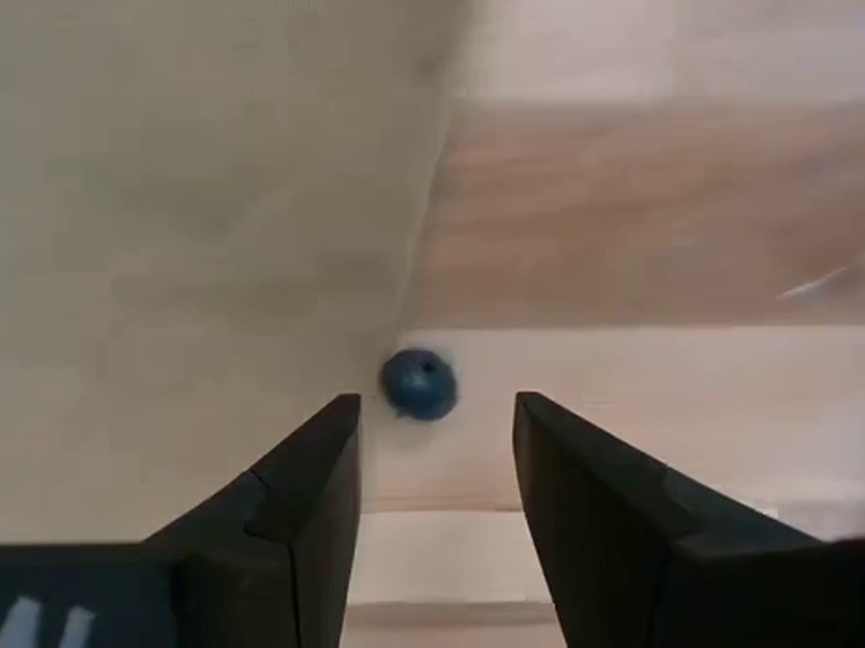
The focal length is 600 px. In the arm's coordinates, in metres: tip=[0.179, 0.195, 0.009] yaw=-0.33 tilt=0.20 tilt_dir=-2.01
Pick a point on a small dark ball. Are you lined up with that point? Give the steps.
Small dark ball: at (420, 388)
Where the gripper would land: (442, 367)
Gap right in the image ≈ -0.004 m
Gap up in the image ≈ -0.004 m
Image right, in the arm's axes = (cos(yaw), sin(yaw)) = (cos(-0.33), sin(-0.33)) = (0.946, -0.324)
Image up, in the arm's axes = (-sin(yaw), cos(yaw)) = (0.324, 0.946)
Move = gap right * image right + gap up * image up = -0.004 * (0.946, -0.324) + (-0.004) * (0.324, 0.946) = (-0.005, -0.002) m
New position = tip + move = (0.179, 0.195) + (-0.005, -0.002) = (0.174, 0.193) m
Length of the move = sqrt((-0.005)^2 + (-0.002)^2) = 0.005 m
Lined up (within 0.02 m)? 0.005 < 0.02, so yes
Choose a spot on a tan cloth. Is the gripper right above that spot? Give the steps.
Tan cloth: at (106, 164)
Where the gripper would land: (442, 367)
Gap right in the image ≈ -0.059 m
Gap up in the image ≈ 0.041 m
Image right, in the arm's axes = (cos(yaw), sin(yaw)) = (cos(-0.33), sin(-0.33)) = (0.946, -0.324)
Image up, in the arm's axes = (-sin(yaw), cos(yaw)) = (0.324, 0.946)
Move = gap right * image right + gap up * image up = -0.059 * (0.946, -0.324) + 0.041 * (0.324, 0.946) = (-0.043, 0.058) m
New position = tip + move = (0.179, 0.195) + (-0.043, 0.058) = (0.136, 0.253) m
Length of the move = sqrt((-0.043)^2 + 0.058^2) = 0.072 m
Lined up (within 0.02 m)? 0.072 >= 0.02, so no
